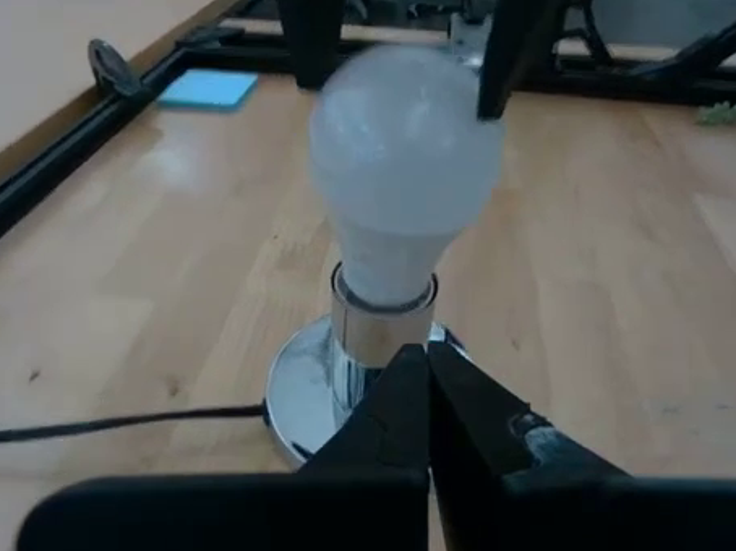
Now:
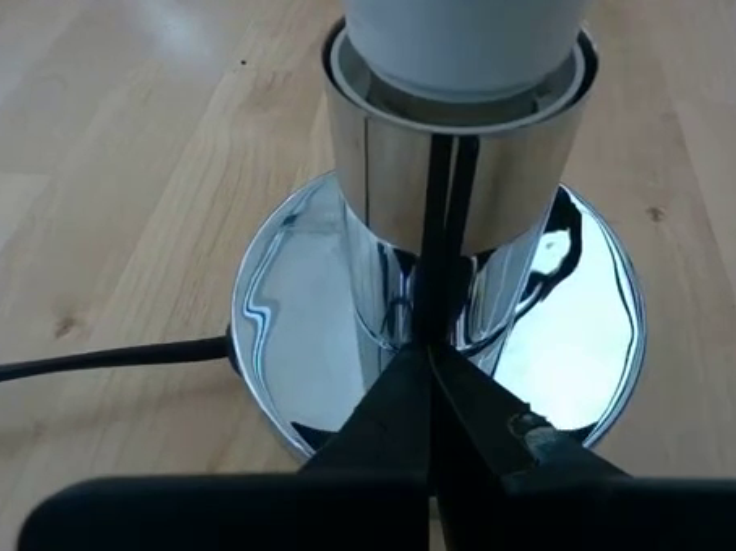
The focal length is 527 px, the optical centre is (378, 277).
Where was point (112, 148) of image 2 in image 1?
[194, 287]
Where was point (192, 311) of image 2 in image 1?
[247, 388]
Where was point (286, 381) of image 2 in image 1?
[305, 423]
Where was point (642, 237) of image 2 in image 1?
[506, 357]
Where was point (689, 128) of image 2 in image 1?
[542, 295]
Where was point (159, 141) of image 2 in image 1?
[223, 285]
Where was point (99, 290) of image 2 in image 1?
[191, 374]
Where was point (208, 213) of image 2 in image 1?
[255, 331]
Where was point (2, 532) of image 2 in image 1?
hidden
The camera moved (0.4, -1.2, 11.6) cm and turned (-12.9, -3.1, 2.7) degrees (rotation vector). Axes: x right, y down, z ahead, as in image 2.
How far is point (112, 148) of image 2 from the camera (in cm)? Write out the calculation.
Same point in image 1: (194, 287)
Lens distortion: small
Without the rotation = (194, 287) rotated by (12.9, 3.1, -2.7) degrees = (220, 176)
Shift in x = 220 − 112 = 108 px
Pixels from centre = 220 − 378 = -158 px
Depth = (focal length × move right − pixels from centre × move ahead) / shift = (527 × 0.4 − (-158) × 11.6) / 108 = (210.8 − (-1832.8)) / 108 = 2043.6 / 108 = 18.9 cm
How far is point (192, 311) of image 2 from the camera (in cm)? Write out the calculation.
Same point in image 1: (247, 388)
Lens distortion: small
Without the rotation = (247, 388) rotated by (12.9, 3.1, -2.7) degrees = (282, 272)
Shift in x = 282 − 192 = 90 px
Pixels from centre = 282 − 378 = -96 px
Depth = (focal length × move right − pixels from centre × move ahead) / shift = (527 × 0.4 − (-96) × 11.6) / 90 = (210.8 − (-1113.6)) / 90 = 1324.4 / 90 = 14.7 cm
